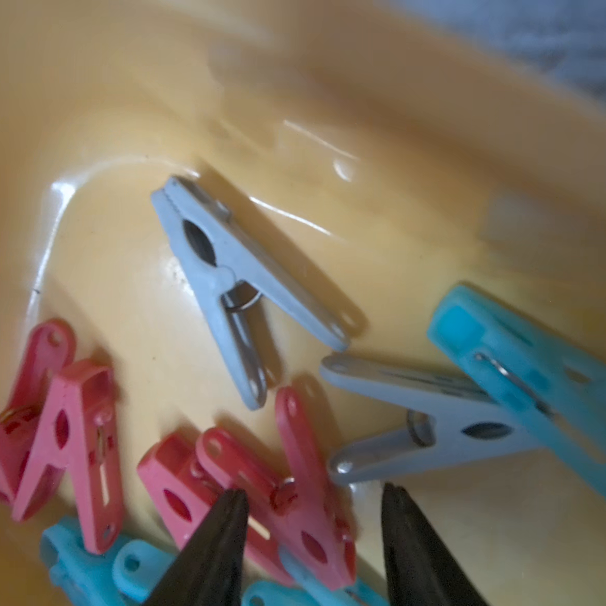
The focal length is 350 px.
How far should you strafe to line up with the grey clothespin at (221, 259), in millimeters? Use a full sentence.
Compared with the fingertips, the grey clothespin at (221, 259) sits off to the side by 23 millimeters left.
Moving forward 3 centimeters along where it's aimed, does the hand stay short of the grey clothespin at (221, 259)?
no
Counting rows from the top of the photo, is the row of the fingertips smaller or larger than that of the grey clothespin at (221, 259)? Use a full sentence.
The row number is larger for the fingertips.
